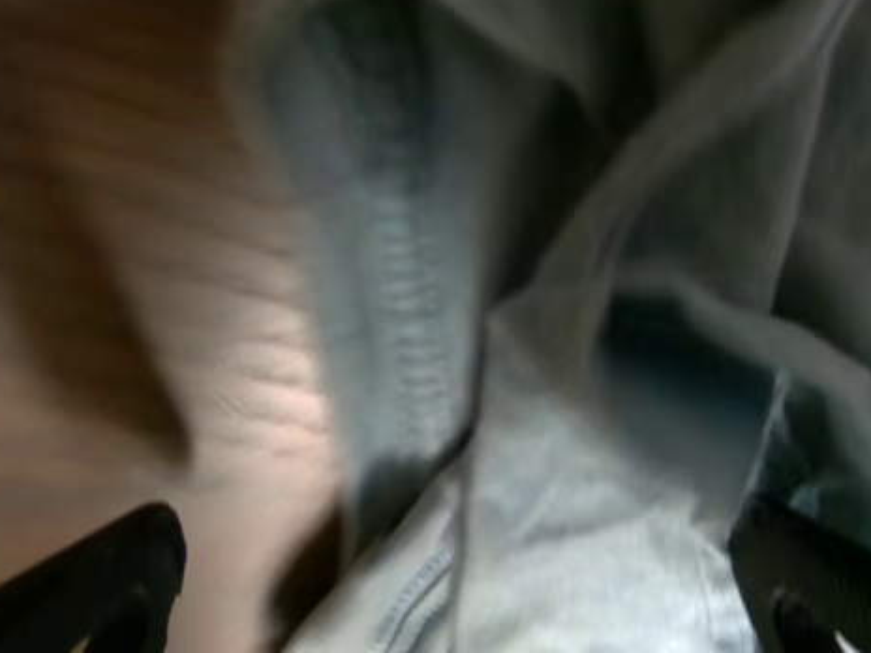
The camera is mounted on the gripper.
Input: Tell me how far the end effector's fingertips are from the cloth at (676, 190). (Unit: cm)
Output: 6.0
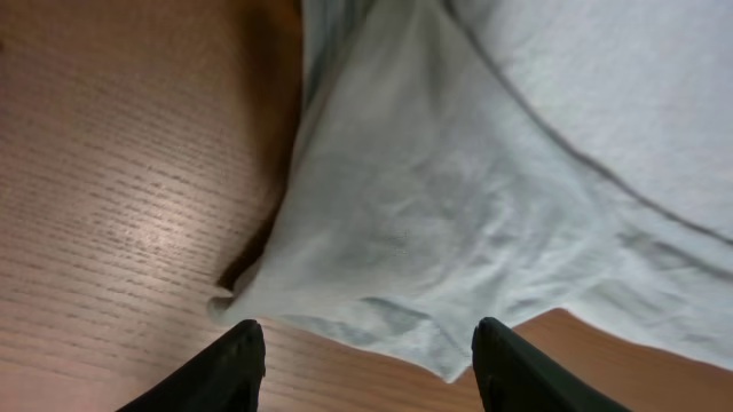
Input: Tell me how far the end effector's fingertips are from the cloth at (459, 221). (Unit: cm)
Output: 11.5
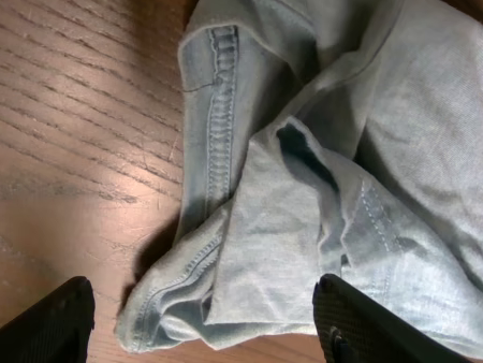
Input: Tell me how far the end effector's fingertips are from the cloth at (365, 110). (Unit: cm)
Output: 8.8
